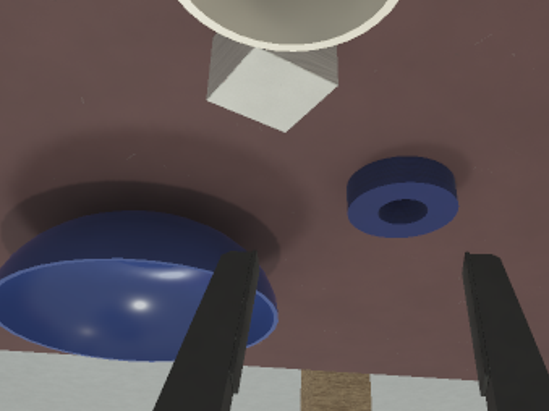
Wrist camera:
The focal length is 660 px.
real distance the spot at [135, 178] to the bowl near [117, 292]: 145mm
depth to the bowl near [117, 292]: 535mm
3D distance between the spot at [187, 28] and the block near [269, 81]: 56mm
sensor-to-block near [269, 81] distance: 281mm
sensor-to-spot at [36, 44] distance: 323mm
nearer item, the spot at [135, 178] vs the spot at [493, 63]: the spot at [493, 63]
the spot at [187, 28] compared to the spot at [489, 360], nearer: the spot at [489, 360]
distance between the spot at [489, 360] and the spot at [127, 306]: 456mm
